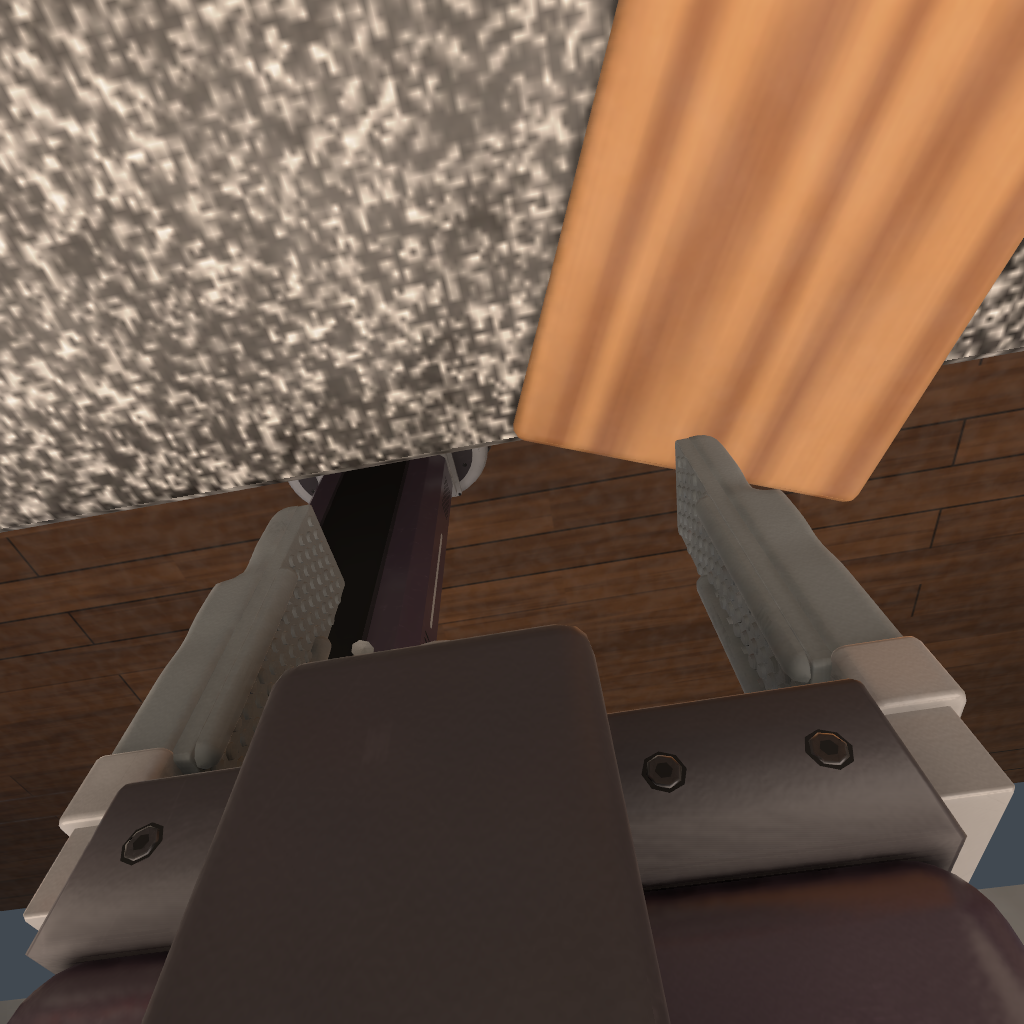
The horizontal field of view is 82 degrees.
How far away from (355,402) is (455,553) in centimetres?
120.8

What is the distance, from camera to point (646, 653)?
5.871 feet

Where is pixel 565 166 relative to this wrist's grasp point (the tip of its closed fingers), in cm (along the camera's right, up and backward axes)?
(3.1, 17.6, -13.7)

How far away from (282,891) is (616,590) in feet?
5.404

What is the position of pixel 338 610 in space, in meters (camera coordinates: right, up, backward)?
(-0.222, -0.126, -0.747)

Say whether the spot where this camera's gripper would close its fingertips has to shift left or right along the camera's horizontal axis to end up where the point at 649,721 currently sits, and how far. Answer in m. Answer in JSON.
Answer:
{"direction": "right", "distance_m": 0.020}

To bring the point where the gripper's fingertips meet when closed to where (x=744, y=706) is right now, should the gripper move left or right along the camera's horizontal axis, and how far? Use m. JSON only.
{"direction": "right", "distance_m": 0.031}

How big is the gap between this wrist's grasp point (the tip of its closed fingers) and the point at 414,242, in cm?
21.8

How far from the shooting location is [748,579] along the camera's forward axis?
10.2 centimetres

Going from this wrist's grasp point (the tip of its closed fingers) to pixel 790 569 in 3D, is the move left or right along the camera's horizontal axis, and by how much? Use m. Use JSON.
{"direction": "right", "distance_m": 0.051}

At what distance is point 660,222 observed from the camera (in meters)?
0.295

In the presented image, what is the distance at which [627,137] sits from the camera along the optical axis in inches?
10.80

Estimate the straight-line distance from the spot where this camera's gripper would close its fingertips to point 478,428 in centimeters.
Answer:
22.3

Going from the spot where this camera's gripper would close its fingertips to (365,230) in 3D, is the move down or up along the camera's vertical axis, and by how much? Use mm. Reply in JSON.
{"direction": "up", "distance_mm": 150}

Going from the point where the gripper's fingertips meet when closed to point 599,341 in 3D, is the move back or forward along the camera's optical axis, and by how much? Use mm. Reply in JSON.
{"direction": "forward", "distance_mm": 169}

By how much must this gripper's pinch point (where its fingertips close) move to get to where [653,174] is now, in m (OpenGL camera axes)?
(0.072, 0.164, -0.125)

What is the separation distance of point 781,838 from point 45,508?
484mm

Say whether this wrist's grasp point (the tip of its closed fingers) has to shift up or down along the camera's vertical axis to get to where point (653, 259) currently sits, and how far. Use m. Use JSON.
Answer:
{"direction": "up", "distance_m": 0.132}

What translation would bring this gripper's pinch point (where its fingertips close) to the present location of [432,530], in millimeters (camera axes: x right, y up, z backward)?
(-118, -27, -738)

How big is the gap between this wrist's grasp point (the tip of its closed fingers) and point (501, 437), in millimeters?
227
